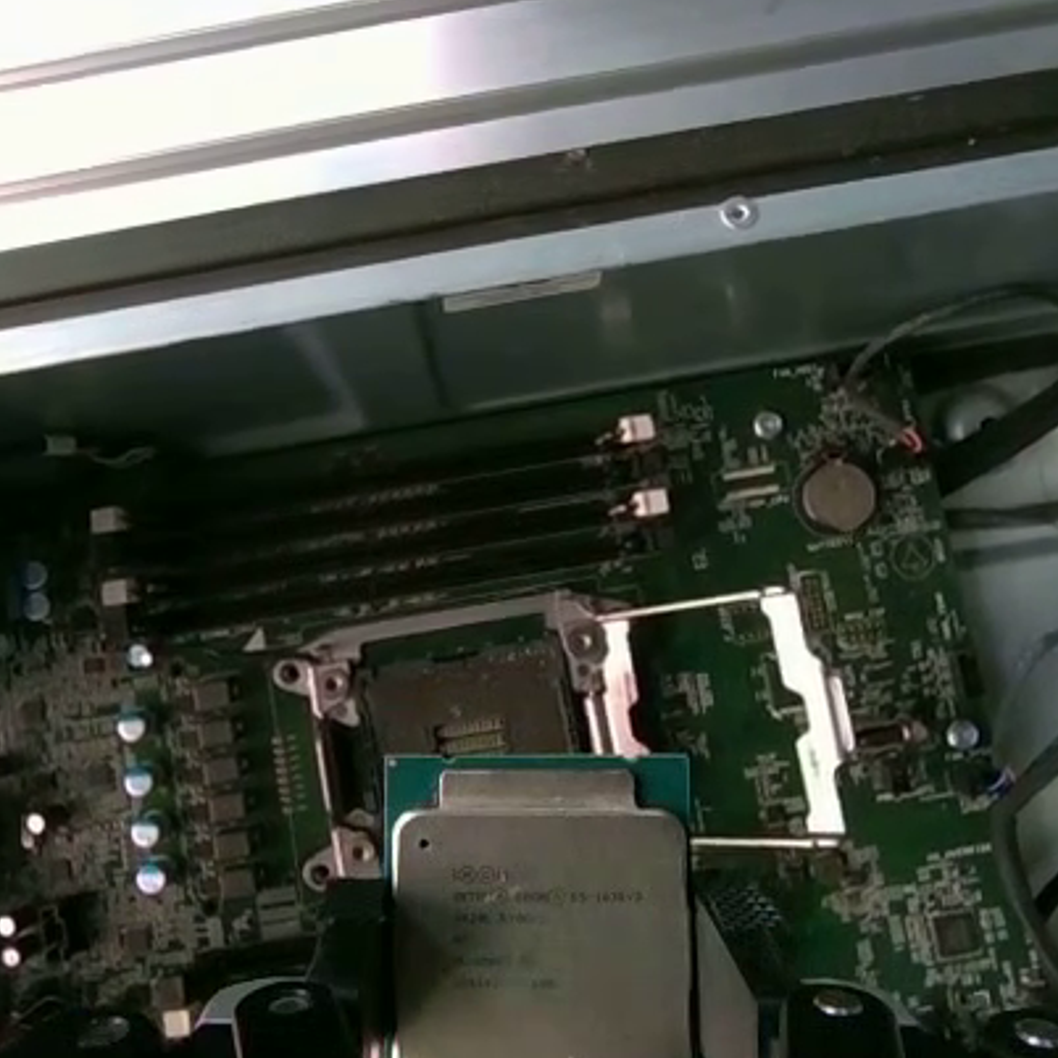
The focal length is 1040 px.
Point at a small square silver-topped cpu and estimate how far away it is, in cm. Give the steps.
Pixel: (543, 911)
Edge pixels: (396, 929), (688, 929)
Span in pixels = 688 - 396 = 292 px
Real span ~ 4.0 cm
Distance = focal length * real span / span in pixels = 1040 * 4.0 / 292 = 14.2 cm
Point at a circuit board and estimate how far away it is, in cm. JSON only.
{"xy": [127, 635], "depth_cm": 28.5}
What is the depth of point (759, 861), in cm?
28.5
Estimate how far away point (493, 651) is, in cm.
29.3
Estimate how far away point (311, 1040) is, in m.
0.102
